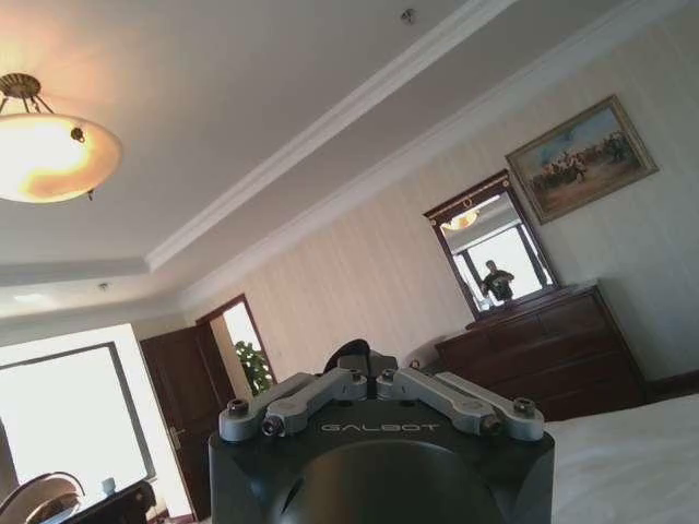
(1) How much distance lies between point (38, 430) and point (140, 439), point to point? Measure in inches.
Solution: roughly 39.0 inches
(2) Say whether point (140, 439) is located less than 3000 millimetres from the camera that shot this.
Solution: nope
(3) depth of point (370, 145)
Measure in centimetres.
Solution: roughly 343.4 centimetres
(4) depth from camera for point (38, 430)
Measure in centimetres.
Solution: roughly 419.8 centimetres
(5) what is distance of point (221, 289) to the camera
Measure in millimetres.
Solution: roughly 5106 millimetres
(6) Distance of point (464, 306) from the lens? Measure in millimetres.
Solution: roughly 3616 millimetres
